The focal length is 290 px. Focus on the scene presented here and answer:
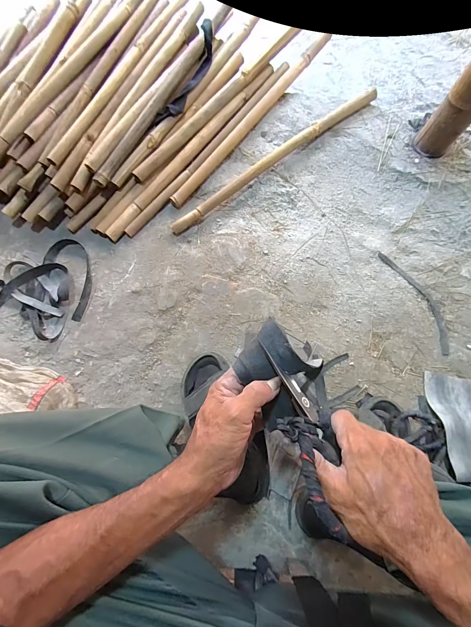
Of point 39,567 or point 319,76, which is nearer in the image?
point 39,567

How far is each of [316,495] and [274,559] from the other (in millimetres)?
441

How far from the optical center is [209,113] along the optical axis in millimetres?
790

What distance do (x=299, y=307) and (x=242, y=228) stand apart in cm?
25.7

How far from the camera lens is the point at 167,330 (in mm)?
691

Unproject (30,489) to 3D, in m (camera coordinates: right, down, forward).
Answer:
(-0.194, 0.167, 0.277)

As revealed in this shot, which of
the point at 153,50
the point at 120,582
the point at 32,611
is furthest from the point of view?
the point at 153,50

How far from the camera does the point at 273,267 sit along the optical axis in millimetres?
715

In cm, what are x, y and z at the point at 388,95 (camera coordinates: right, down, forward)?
(63.4, -90.3, 121.1)

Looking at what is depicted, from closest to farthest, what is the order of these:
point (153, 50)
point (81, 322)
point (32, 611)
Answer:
point (32, 611)
point (81, 322)
point (153, 50)

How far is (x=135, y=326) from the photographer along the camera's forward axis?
698 mm

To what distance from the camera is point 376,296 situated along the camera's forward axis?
0.682 m

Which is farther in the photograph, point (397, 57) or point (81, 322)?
point (397, 57)

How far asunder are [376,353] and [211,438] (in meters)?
0.503

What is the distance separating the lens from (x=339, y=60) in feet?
4.294

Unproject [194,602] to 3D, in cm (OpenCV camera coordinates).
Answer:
(-4.6, 32.2, 32.6)

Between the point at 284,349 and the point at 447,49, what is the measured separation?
5.928 ft

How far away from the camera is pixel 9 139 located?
719 millimetres

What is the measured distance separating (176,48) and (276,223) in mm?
574

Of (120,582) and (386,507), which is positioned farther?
(120,582)

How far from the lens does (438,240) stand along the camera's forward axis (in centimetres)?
72.3

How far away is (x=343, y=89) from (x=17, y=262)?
4.562 ft

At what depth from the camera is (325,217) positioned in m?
0.751
